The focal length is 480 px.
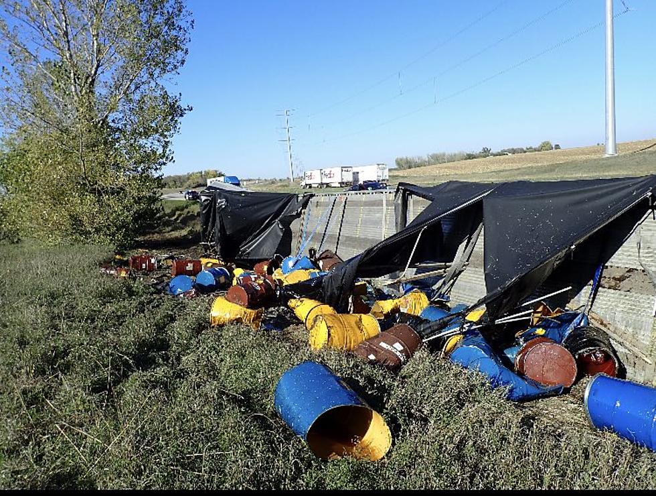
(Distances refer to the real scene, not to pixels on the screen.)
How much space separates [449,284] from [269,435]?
4919mm

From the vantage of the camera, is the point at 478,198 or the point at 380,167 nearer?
the point at 478,198

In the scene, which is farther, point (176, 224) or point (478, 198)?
point (176, 224)

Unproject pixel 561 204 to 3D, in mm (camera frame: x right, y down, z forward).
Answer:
(2629, -494, 5434)

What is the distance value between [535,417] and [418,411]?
1.26 m

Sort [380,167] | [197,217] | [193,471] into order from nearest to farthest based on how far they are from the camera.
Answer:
[193,471]
[197,217]
[380,167]

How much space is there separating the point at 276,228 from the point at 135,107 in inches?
321

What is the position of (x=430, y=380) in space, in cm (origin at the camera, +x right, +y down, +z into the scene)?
(92, 120, 436)

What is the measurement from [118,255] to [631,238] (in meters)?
12.8

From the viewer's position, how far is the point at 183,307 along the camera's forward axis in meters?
7.84

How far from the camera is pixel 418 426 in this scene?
3645 millimetres

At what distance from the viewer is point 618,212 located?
519 cm

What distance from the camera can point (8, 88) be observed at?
1636 cm

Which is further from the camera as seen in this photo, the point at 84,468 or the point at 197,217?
the point at 197,217

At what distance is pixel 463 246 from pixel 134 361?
5133 millimetres

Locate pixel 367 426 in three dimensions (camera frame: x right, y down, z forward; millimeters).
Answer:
(307, 1374, 3713)

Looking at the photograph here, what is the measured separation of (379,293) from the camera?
8758mm

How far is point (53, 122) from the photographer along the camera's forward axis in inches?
644

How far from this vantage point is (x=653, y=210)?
17.8 ft

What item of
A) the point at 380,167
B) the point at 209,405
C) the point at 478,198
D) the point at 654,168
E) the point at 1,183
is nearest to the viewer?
the point at 209,405

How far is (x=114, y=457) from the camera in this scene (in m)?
3.18

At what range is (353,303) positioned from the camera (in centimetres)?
724

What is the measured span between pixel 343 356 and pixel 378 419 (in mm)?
1275
